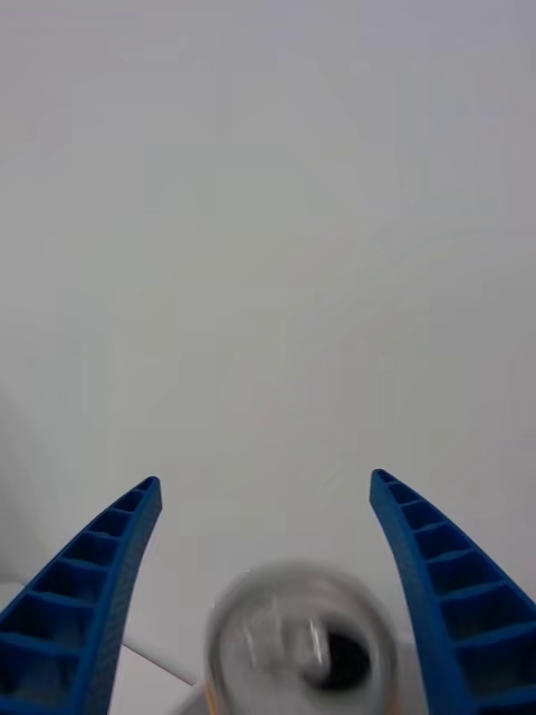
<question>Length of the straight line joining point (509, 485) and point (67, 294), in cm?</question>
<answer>Approx. 36.0 centimeters</answer>
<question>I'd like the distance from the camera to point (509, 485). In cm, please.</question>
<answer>Approx. 23.6 centimeters</answer>
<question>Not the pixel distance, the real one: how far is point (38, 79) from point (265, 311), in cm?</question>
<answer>Approx. 24.7 centimeters</answer>
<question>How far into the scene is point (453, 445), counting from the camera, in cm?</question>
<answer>Approx. 24.5 centimeters</answer>
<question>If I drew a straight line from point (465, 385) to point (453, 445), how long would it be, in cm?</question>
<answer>Approx. 3.6 centimeters</answer>
